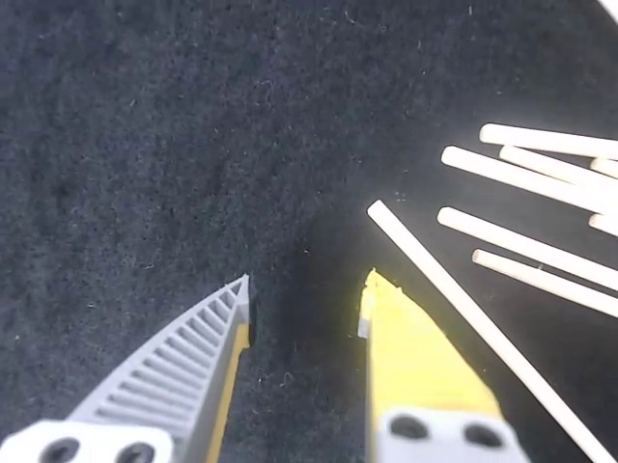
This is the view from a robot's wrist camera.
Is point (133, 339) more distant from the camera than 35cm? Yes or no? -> no
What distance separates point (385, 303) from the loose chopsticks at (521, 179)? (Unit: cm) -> 6.1cm
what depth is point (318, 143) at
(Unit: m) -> 0.138m
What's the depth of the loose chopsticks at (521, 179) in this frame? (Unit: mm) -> 137mm
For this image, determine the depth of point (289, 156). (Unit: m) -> 0.138m
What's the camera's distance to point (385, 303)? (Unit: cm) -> 11.7cm
